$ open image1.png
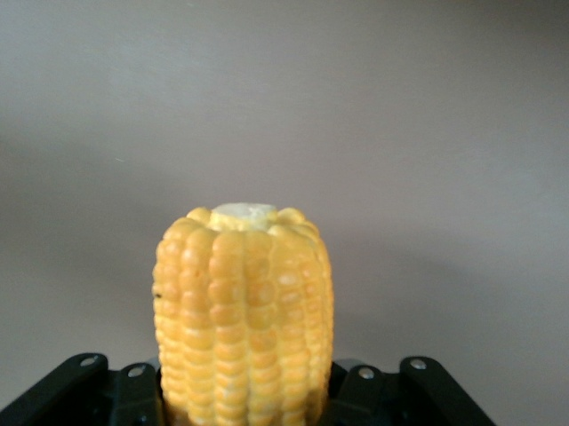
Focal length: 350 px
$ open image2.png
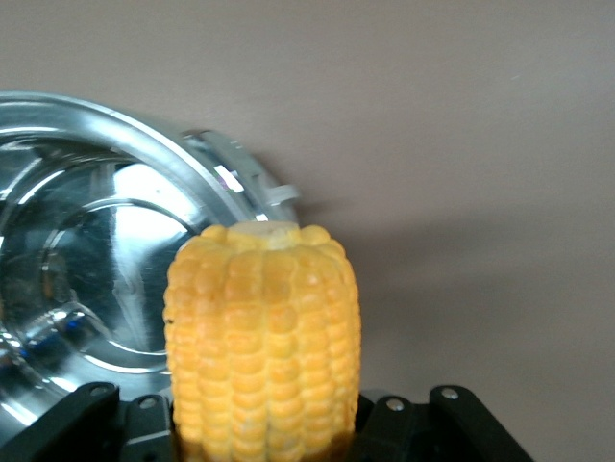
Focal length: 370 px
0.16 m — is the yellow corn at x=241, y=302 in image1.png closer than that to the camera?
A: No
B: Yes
B: Yes
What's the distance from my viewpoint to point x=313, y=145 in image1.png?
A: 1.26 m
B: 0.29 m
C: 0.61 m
B: 0.29 m
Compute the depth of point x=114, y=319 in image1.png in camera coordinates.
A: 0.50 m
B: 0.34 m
B: 0.34 m
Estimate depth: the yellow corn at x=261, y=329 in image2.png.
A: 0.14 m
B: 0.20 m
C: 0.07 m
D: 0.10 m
D: 0.10 m
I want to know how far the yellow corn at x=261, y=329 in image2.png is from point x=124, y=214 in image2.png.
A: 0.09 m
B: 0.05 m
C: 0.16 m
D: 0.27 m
C: 0.16 m
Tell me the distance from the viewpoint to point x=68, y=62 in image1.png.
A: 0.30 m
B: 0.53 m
A: 0.30 m
